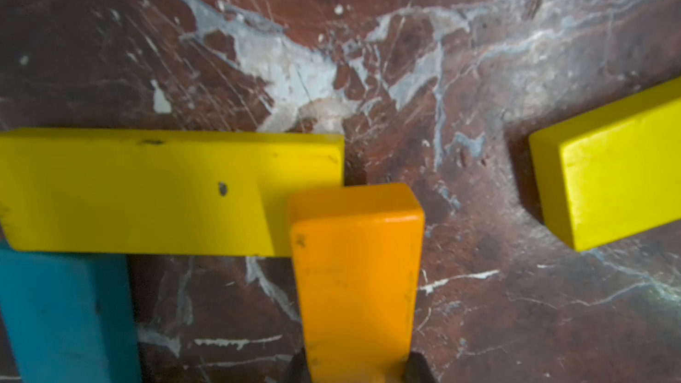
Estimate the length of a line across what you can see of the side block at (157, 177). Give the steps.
Actual size ≈ 3.1 cm
Edge pixels: (156, 254), (158, 130)
Apparent size = √((158 - 156)² + (254 - 130)²) = 124 px
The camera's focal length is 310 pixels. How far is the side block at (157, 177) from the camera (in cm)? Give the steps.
Distance = focal length · actual size / apparent size = 310 · 3.1 / 124 = 7.8 cm
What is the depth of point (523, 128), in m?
0.088
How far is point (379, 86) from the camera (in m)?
0.085
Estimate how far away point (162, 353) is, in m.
0.115
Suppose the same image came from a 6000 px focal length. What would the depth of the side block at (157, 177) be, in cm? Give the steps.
Distance = focal length · actual size / apparent size = 6000 · 3.1 / 124 = 150.0 cm
